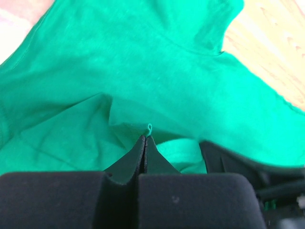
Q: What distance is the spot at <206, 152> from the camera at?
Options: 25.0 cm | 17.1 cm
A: 25.0 cm
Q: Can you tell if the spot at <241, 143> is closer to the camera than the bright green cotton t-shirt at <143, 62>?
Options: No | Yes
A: No
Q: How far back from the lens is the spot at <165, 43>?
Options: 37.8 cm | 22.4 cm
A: 22.4 cm
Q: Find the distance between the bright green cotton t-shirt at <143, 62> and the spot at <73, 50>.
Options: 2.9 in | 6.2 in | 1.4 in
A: 2.9 in
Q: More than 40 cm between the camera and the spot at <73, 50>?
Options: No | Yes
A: No
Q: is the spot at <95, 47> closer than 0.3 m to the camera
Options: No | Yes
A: Yes
